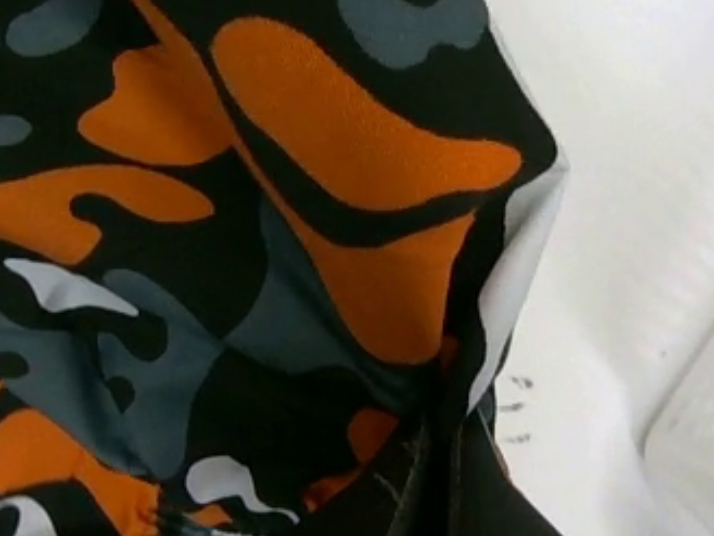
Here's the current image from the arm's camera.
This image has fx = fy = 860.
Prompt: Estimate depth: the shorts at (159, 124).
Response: Around 0.196 m.

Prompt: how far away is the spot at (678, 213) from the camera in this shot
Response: Around 0.348 m.

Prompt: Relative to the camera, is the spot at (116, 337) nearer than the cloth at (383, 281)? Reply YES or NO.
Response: NO.

